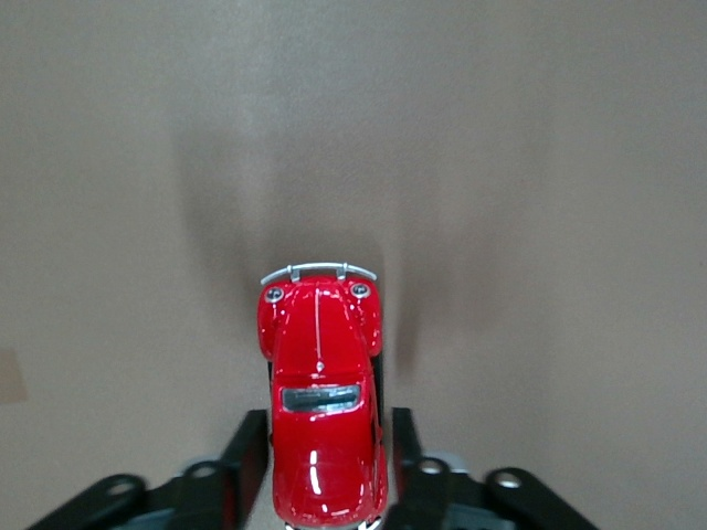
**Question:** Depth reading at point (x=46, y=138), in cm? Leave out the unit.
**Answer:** 15.6

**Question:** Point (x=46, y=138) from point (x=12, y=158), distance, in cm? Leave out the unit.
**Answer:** 1.5

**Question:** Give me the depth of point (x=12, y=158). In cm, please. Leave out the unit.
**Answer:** 15.6

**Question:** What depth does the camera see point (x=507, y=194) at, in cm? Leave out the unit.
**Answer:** 16.7

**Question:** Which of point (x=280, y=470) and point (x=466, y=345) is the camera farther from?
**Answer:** point (x=466, y=345)

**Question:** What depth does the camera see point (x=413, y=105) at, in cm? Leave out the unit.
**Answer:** 16.0

